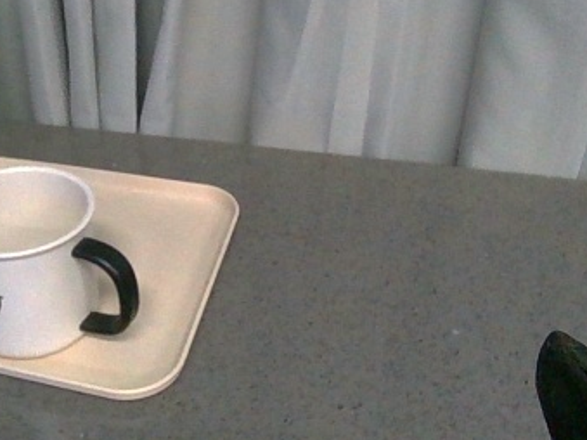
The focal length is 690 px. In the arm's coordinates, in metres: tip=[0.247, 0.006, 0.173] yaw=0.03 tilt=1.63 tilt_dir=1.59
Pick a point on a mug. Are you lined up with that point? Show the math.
Mug: pixel (9, 226)
Where the gripper would land, going straight down: below the image
Offset right in the image ≈ -0.137 m
Offset up in the image ≈ 0.331 m
Image right, in the arm's axes = (cos(yaw), sin(yaw)) = (cos(0.03), sin(0.03)) = (1.000, 0.030)
Image up, in the arm's axes = (-sin(yaw), cos(yaw)) = (-0.030, 1.000)
Move = offset right · image right + offset up · image up = -0.137 · (1.000, 0.030) + 0.331 · (-0.030, 1.000) = (-0.147, 0.327) m
New position = tip + move = (0.247, 0.006) + (-0.147, 0.327) = (0.100, 0.333) m
Length of the move = √((-0.147)² + 0.327²) = 0.359 m
Lined up (within 0.02 m)? 0.359 ≥ 0.02, so no
